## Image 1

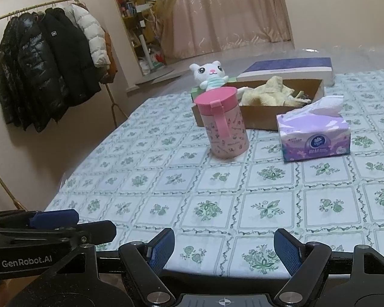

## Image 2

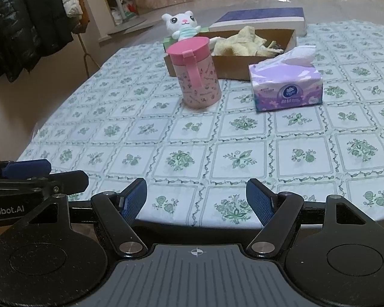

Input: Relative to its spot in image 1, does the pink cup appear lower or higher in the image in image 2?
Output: higher
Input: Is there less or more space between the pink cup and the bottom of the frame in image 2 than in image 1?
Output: more
